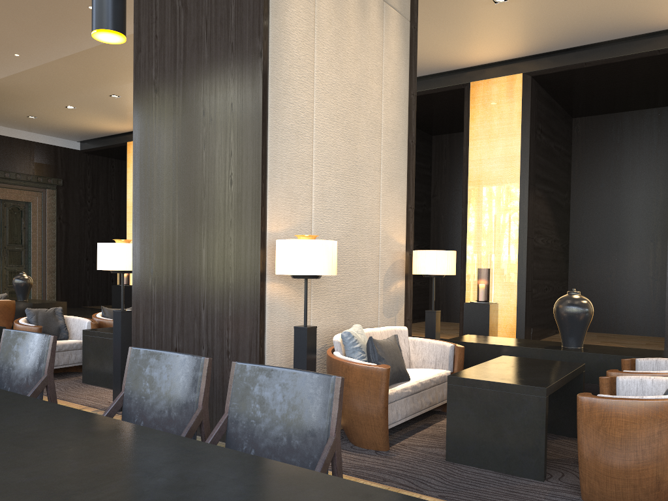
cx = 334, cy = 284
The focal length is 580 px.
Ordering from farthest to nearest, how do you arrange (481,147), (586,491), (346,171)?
(481,147)
(346,171)
(586,491)

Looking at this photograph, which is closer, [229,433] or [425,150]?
[229,433]

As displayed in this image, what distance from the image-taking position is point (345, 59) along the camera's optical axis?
435 centimetres

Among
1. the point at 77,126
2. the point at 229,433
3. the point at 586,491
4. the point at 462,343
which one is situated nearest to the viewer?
the point at 229,433

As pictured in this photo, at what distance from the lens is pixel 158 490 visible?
1.17 m

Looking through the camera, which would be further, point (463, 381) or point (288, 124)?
point (288, 124)

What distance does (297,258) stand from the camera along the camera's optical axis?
3.35m

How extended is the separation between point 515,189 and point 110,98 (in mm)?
7861

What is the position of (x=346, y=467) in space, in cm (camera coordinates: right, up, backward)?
(7, -106, -334)

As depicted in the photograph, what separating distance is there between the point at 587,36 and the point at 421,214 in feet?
17.0

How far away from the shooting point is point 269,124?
12.0 ft

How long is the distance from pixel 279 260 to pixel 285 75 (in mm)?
1267

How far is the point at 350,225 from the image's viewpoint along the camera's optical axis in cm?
447

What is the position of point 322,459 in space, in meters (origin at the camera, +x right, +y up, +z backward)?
(-0.03, -0.51, -1.70)

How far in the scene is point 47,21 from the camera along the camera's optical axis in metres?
7.24

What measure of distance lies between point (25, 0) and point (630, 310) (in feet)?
34.7

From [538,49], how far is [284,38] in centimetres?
603

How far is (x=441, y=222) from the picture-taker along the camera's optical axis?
12745mm

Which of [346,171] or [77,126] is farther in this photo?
[77,126]

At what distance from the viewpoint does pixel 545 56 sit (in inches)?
340

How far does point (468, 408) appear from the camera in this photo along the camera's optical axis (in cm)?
340

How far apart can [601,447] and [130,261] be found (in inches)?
134

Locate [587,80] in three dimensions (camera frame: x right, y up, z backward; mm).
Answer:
(3934, 3169, -8964)
